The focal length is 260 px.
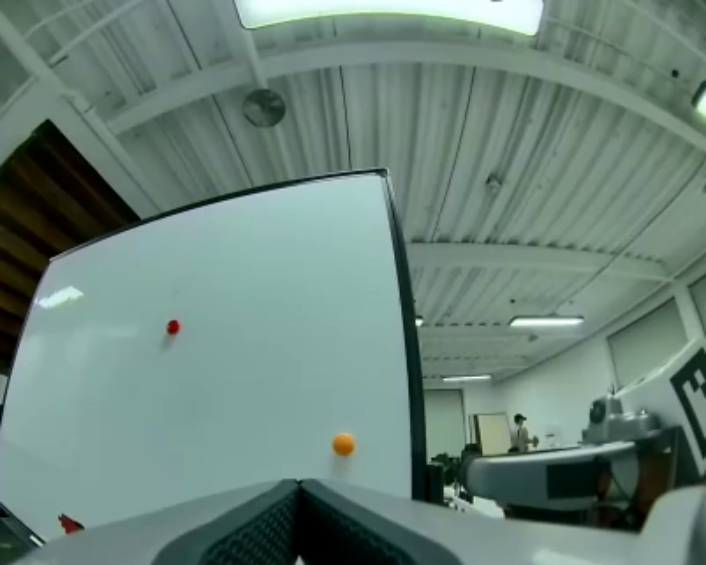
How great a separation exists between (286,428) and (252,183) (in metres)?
1.938

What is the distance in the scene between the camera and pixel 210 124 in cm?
143.2

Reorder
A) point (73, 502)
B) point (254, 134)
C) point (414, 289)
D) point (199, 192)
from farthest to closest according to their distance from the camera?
point (414, 289), point (199, 192), point (254, 134), point (73, 502)

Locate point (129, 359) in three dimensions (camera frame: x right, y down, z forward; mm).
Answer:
(-404, 128, 359)

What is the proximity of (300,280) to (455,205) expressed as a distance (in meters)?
2.143

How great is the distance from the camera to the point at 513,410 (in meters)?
4.890

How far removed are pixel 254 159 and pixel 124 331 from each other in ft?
5.395

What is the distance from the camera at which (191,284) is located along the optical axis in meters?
0.446

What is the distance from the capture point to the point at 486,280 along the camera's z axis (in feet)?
10.493

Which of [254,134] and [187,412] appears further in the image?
[254,134]

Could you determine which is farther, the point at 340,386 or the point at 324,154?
the point at 324,154

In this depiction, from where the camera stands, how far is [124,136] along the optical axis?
1287mm

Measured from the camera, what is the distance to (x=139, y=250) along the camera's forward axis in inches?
19.52

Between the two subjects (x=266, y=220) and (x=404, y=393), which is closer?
(x=404, y=393)

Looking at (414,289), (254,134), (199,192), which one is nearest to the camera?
(254,134)

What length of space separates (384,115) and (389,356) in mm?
1664

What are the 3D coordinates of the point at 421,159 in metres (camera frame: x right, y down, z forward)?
(0.495, -0.865, 1.893)

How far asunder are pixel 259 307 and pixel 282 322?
0.169ft

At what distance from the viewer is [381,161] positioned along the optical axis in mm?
1874

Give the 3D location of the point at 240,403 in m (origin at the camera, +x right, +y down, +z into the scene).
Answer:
(-0.162, 0.177, 0.336)

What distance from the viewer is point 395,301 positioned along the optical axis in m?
0.429

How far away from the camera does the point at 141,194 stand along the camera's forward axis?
4.815 ft

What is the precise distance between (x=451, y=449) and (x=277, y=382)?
5.874 meters
